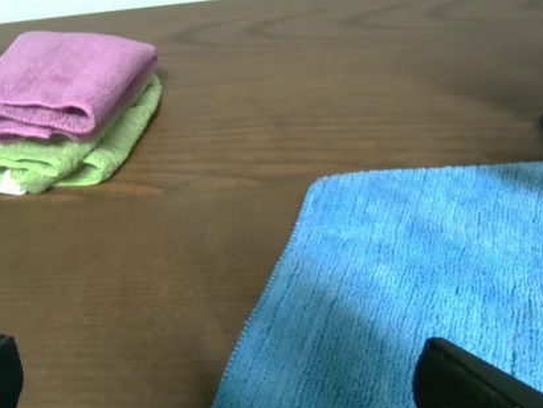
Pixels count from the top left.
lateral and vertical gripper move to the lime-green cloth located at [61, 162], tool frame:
0.109 metres to the left, 0.034 metres down
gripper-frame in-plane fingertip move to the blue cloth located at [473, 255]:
0.157 metres to the right, 0.066 metres down
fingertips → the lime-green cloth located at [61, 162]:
0.248 metres
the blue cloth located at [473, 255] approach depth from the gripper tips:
0.147 metres
